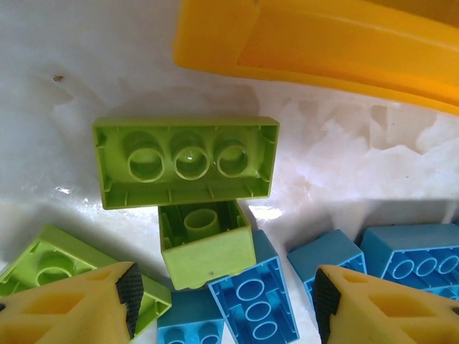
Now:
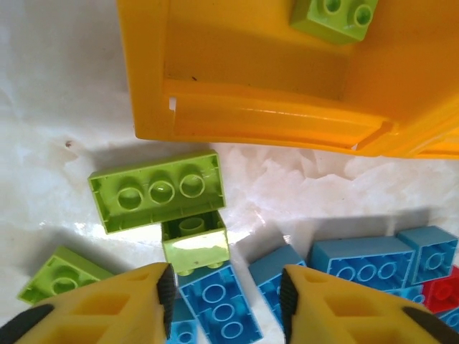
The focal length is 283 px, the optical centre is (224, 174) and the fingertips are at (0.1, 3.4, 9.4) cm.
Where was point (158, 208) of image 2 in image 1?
[180, 185]
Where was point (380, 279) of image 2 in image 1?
[437, 275]
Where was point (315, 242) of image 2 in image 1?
[367, 228]
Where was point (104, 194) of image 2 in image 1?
[108, 153]
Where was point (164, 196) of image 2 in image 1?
[193, 168]
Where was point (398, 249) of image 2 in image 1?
out of view
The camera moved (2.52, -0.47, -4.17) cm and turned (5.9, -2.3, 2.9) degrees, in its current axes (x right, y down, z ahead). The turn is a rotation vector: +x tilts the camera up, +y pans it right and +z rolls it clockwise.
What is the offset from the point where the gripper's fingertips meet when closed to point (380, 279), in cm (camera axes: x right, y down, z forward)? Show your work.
Match in image 1: (437, 275)
Lens distortion: small
Without the rotation = (437, 275) rotated by (-5.9, 2.3, -2.9) degrees = (471, 301)
Parallax in x = 471 - 380 = 91 px
Pixels from centre = 471 - 224 = 247 px
Depth = (focal length * move right - pixels from centre * move ahead) / parallax = (283 * 2.52 - 247 * (-4.17)) / 91 = (713.16 - (-1029.99)) / 91 = 1743.15 / 91 = 19.2 cm
Right of the camera = (x - centre x) * depth / focal length = (380 - 224) * 19.2 / 283 = 10.6 cm
Down from the camera = (y - centre y) * depth / focal length = (279 - 174) * 19.2 / 283 = 7.1 cm
From the fingertips = (right, down, depth) - fingertips = (10.6, 7.1, 19.2) - (0.1, 3.4, 9.4) = (10.5, 3.7, 9.8) cm
Between the fingers? no
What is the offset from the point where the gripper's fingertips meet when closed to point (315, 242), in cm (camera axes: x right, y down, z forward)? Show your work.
Match in image 1: (367, 228)
Lens distortion: small
Without the rotation = (367, 228) rotated by (-5.9, 2.3, -2.9) degrees = (389, 252)
Parallax in x = 389 - 315 = 74 px
Pixels from centre = 389 - 224 = 165 px
Depth = (focal length * move right - pixels from centre * move ahead) / parallax = (283 * 2.52 - 165 * (-4.17)) / 74 = (713.16 - (-688.05)) / 74 = 1401.21 / 74 = 18.9 cm
Right of the camera = (x - centre x) * depth / focal length = (315 - 224) * 18.9 / 283 = 6.1 cm
Down from the camera = (y - centre y) * depth / focal length = (242 - 174) * 18.9 / 283 = 4.5 cm
From the fingertips = (right, down, depth) - fingertips = (6.1, 4.5, 18.9) - (0.1, 3.4, 9.4) = (6.0, 1.1, 9.5) cm
Between the fingers? no
